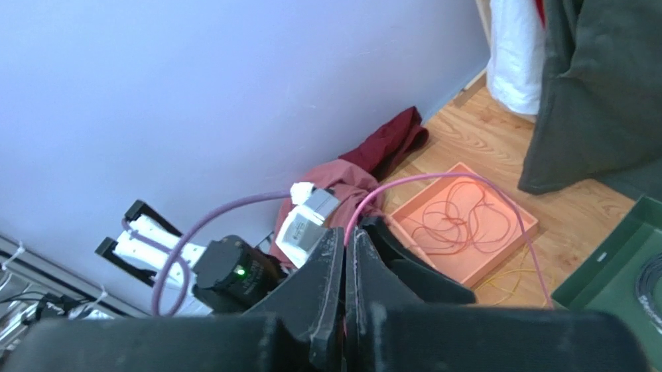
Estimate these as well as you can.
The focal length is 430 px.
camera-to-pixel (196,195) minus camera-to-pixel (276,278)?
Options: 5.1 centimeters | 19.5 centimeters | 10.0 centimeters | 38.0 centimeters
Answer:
38.0 centimeters
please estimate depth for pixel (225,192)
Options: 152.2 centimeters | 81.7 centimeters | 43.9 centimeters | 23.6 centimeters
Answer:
81.7 centimeters
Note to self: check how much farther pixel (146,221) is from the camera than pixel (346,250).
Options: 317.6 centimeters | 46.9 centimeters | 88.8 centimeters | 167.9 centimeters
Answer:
46.9 centimeters
